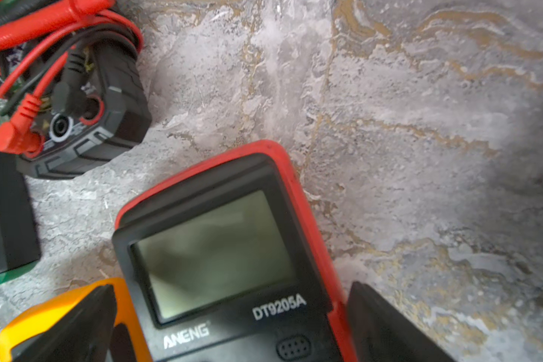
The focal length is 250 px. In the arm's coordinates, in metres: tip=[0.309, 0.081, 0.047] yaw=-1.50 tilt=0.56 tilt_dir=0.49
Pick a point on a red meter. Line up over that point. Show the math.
Red meter: at (219, 266)
Where the gripper would land: (239, 294)
Gap right in the picture ≈ -0.008 m
Gap up in the picture ≈ 0.010 m
Picture right, in the arm's axes = (cos(yaw), sin(yaw)) = (cos(-1.50), sin(-1.50)) = (0.071, -0.997)
Picture up, in the arm's axes = (-sin(yaw), cos(yaw)) = (0.997, 0.071)
Move = gap right × picture right + gap up × picture up = -0.008 × (0.071, -0.997) + 0.010 × (0.997, 0.071) = (0.009, 0.009) m
New position = tip + move = (0.309, 0.081) + (0.009, 0.009) = (0.318, 0.090) m
Length of the move = √(0.009² + 0.009²) = 0.013 m
Lined up before the move (within 0.02 m)? 0.013 < 0.02, so yes
